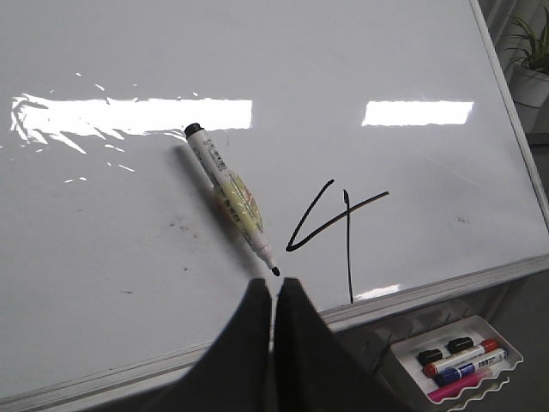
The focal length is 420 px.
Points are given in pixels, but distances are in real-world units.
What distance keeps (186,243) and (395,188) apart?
233 mm

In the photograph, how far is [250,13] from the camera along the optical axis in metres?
0.399

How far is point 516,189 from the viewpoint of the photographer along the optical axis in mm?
555

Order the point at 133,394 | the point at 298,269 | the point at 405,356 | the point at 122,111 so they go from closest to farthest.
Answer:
the point at 133,394
the point at 122,111
the point at 298,269
the point at 405,356

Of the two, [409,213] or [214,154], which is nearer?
[214,154]

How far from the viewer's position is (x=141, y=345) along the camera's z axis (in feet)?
0.914

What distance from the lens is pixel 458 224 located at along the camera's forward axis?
0.476m

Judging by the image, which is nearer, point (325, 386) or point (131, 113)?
point (325, 386)

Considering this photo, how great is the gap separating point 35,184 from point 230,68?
0.183m

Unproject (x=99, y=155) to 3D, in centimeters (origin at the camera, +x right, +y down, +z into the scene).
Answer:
(-12.2, -2.3, 29.5)

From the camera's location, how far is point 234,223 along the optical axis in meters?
0.334

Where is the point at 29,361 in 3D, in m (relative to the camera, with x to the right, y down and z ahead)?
(-0.141, 0.100, 0.246)

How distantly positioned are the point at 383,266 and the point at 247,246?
143mm

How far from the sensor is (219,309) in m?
0.310

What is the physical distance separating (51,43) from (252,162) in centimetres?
17.0

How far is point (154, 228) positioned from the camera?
0.990ft

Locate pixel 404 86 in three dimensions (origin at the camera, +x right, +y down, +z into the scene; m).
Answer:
(0.150, -0.119, 0.491)

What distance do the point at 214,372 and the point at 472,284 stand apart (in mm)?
450

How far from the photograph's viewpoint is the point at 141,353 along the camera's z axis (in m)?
0.277

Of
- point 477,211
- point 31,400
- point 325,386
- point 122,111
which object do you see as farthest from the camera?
point 477,211

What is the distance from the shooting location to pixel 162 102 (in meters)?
0.330

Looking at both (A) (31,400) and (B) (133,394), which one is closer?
(A) (31,400)

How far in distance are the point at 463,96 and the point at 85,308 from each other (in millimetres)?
497
